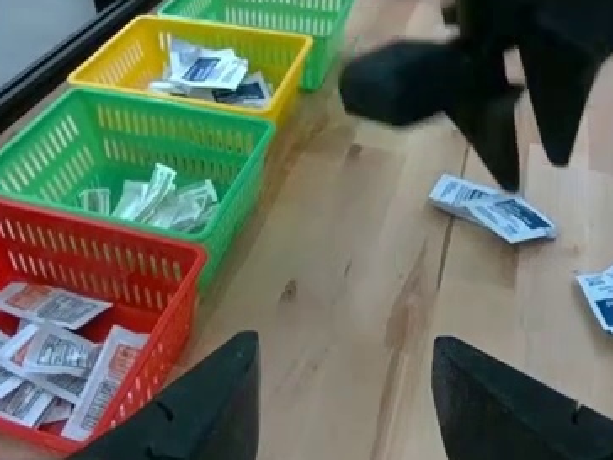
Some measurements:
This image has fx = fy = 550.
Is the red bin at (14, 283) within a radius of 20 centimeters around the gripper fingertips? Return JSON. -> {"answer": false}
